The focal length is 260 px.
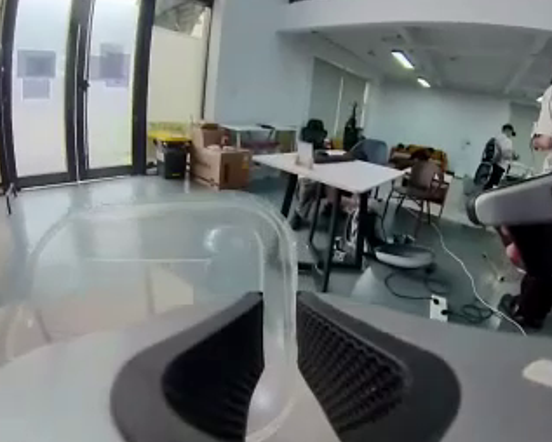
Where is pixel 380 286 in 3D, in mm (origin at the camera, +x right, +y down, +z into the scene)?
(689, 451, 1708)

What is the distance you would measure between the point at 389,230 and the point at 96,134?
3345mm

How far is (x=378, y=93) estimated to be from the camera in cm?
641.2

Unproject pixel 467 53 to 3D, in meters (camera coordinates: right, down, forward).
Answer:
(3.142, -2.548, 3.083)

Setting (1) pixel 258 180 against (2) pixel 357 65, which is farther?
(2) pixel 357 65

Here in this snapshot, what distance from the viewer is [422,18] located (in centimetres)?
224.6

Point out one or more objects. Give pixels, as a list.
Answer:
- container (145,268)

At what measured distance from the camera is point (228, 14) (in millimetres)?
2773

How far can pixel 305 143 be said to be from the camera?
52.28 inches

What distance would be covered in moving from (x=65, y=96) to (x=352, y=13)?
3697mm

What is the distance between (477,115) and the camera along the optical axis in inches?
204.62

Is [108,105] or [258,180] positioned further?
[258,180]

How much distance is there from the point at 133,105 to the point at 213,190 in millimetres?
1452

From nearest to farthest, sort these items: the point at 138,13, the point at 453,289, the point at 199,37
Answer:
the point at 453,289 < the point at 138,13 < the point at 199,37

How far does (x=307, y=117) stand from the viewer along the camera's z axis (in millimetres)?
4845

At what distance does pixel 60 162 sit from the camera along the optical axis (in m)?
2.37

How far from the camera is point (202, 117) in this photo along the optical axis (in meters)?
3.49

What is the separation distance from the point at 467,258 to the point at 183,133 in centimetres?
360.4
